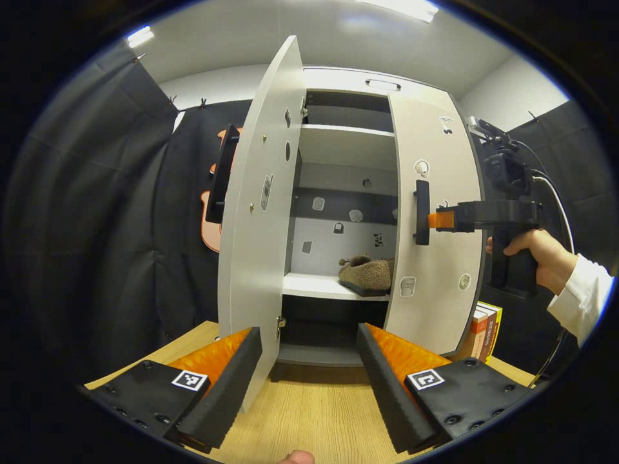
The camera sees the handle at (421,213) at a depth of 0.389 m.
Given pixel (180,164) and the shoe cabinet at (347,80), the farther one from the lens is pixel (180,164).
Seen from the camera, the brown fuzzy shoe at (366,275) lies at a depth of 0.430 m.
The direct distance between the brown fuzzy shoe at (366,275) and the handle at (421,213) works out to 0.193 m.
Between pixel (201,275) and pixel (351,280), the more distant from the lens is pixel (201,275).
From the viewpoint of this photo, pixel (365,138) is 0.521 m away.
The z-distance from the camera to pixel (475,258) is 0.404 m.
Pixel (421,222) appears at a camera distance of 0.387 m.
